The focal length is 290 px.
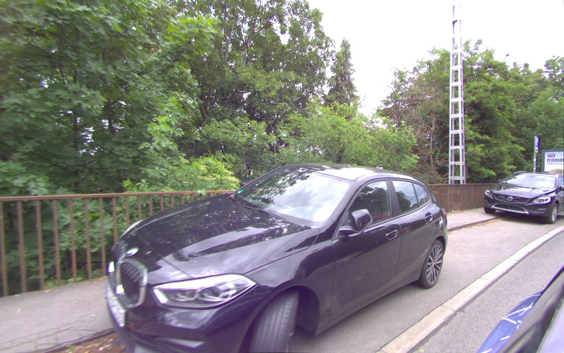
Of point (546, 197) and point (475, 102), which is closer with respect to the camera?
point (546, 197)

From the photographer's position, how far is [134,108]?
502 cm

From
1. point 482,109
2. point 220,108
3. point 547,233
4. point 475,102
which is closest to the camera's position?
point 547,233

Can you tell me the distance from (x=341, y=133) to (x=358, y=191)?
7565 millimetres

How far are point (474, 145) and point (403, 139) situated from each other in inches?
233

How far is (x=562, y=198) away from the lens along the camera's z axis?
906cm

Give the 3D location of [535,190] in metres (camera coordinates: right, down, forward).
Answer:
(7.93, 0.51, 9.00)

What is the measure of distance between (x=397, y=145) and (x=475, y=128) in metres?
8.65

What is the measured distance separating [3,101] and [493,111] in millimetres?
20364

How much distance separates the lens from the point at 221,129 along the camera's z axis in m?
11.3

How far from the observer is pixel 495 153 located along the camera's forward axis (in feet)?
55.9

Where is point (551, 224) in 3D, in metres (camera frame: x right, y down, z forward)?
(7.88, 1.43, 8.41)

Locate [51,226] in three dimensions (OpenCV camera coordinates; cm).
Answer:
(-297, 67, 381)

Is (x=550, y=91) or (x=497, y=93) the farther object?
(x=550, y=91)

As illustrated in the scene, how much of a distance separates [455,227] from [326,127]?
482cm

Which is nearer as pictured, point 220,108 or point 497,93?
point 220,108

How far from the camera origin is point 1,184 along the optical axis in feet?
11.2

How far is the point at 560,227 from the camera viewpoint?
803 cm

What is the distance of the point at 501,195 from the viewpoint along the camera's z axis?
30.9 ft

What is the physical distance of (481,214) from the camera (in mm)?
9420

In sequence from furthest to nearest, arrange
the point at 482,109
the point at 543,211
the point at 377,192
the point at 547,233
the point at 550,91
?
the point at 550,91 > the point at 482,109 > the point at 543,211 > the point at 547,233 > the point at 377,192

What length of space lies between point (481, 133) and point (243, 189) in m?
16.7

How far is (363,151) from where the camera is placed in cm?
1206
